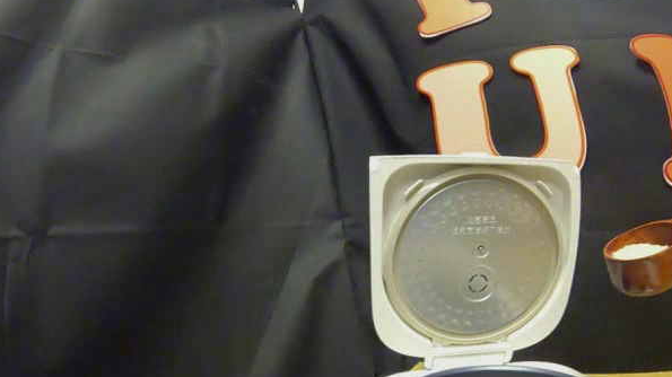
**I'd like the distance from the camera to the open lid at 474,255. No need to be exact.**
The open lid at 474,255 sits about 0.37 metres away.

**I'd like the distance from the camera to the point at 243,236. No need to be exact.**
The point at 243,236 sits about 0.71 metres away.

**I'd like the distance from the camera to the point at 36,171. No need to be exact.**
The point at 36,171 sits about 0.43 metres away.

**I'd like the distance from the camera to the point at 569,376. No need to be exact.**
The point at 569,376 sits about 0.27 metres away.

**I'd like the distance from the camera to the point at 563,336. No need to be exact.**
The point at 563,336 sits about 0.54 metres away.

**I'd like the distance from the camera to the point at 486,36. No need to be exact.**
The point at 486,36 sits about 0.66 metres away.

